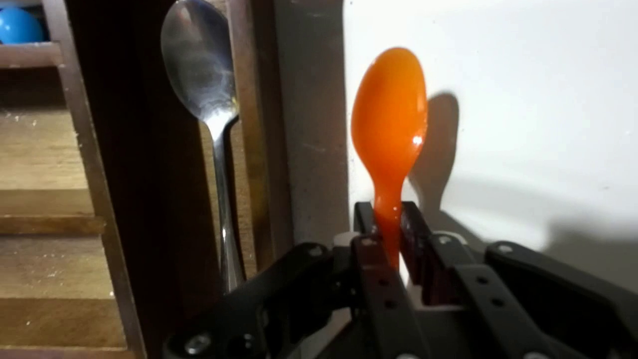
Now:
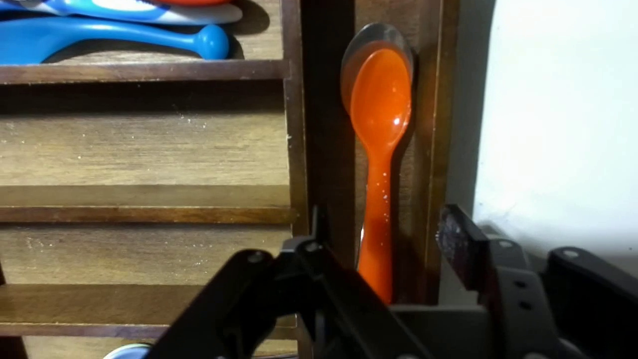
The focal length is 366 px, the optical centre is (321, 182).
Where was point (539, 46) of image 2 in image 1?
[400, 24]
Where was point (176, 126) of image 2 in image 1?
[4, 124]
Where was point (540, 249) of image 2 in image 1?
hidden
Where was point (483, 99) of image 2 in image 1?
[344, 88]
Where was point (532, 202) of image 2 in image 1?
hidden
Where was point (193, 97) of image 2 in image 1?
[17, 91]
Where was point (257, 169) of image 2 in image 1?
hidden
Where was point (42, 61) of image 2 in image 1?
out of view
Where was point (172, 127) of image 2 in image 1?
[1, 126]
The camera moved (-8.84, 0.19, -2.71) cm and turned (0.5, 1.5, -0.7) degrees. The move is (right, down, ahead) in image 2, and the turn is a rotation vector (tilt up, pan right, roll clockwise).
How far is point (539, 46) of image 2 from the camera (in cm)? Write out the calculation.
In image 1: (400, 24)
Lens distortion: small
Corrected for the turn = (400, 24) rotated by (-0.5, -1.5, 0.7) degrees = (392, 30)
Disparity in x = 392 - 539 = -147 px
Pixels from centre = 392 - 321 = 71 px
Depth = (focal length × move right - pixels from centre × move ahead) / disparity = (366 × (-8.84) - 71 × (-2.71)) / (-147) = (-3235.44 - (-192.41)) / (-147) = -3043.03 / (-147) = 20.7 cm
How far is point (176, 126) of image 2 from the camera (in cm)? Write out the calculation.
In image 1: (4, 124)
Lens distortion: small
Corrected for the turn = (4, 124) rotated by (-0.5, -1.5, 0.7) degrees = (-12, 122)
Disparity in x = -12 - 176 = -188 px
Pixels from centre = -12 - 321 = -333 px
Depth = (focal length × move right - pixels from centre × move ahead) / disparity = (366 × (-8.84) - (-333) × (-2.71)) / (-188) = (-3235.44 - 902.43) / (-188) = -4137.87 / (-188) = 22.0 cm
